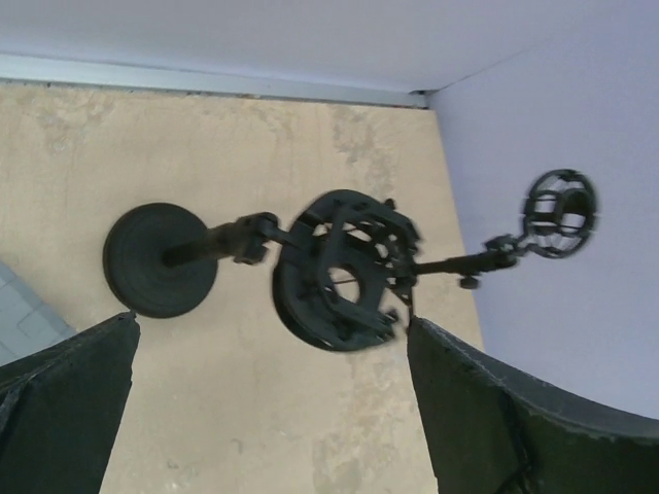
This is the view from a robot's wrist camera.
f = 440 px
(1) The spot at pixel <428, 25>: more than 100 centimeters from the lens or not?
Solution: No.
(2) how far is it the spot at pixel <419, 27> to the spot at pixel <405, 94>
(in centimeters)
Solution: 22.6
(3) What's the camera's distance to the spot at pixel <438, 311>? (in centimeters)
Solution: 69.2
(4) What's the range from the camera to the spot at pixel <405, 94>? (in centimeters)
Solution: 73.1
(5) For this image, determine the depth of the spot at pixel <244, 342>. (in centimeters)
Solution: 46.2
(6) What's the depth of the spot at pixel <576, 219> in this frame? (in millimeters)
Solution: 485
